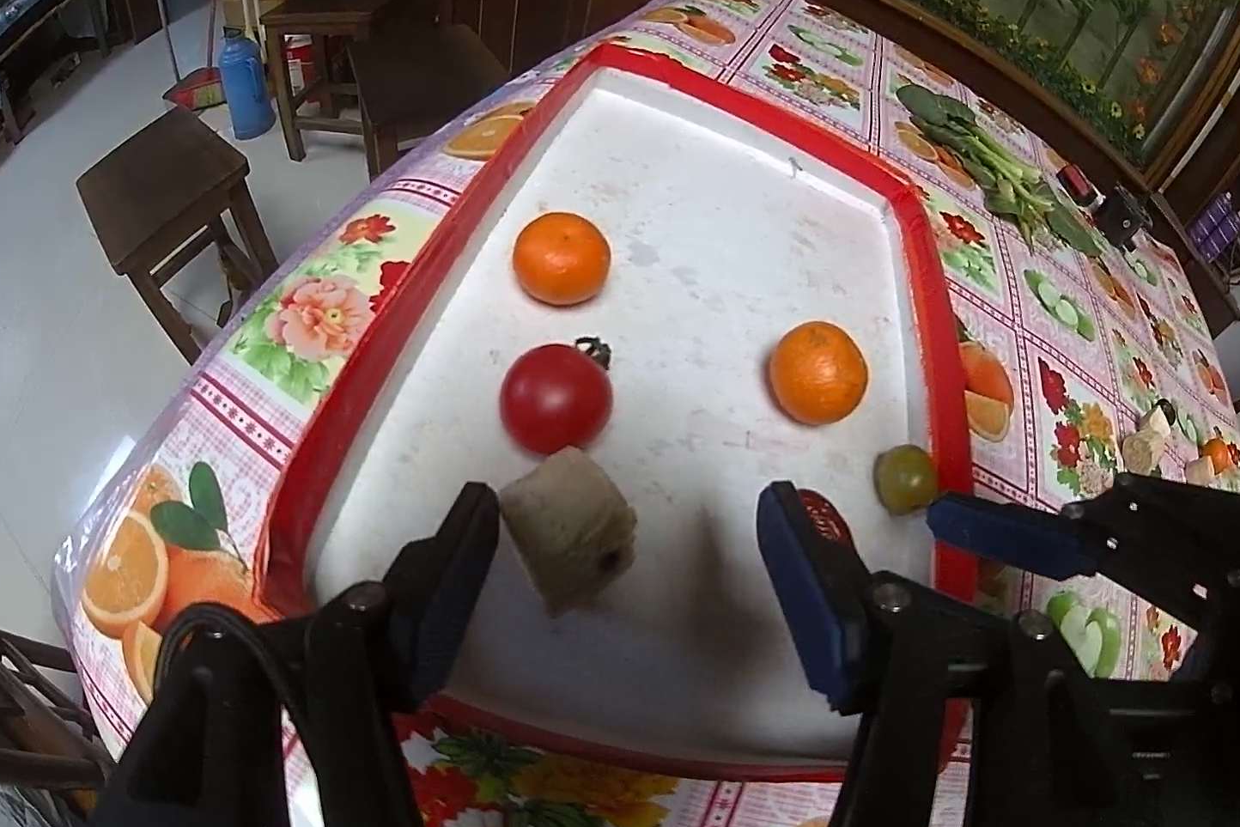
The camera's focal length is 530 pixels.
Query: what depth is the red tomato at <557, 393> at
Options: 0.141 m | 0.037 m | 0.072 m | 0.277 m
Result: 0.141 m
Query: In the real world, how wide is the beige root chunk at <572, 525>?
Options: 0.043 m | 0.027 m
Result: 0.027 m
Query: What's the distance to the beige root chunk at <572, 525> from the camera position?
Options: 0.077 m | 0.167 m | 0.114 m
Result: 0.114 m
